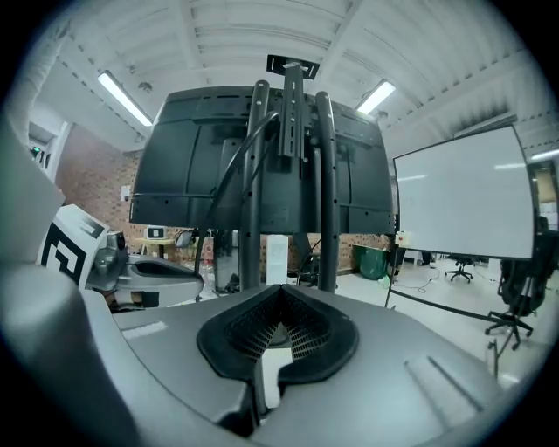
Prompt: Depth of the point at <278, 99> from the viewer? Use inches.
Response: About 14.2 in.

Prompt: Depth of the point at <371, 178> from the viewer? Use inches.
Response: About 19.8 in.

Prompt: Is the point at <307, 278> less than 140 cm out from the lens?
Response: No.

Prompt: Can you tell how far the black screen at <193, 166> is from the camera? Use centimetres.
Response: About 39.0 cm.

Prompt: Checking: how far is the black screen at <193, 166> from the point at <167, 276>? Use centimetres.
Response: About 40.5 cm.

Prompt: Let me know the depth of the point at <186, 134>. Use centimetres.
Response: About 38.8 cm.

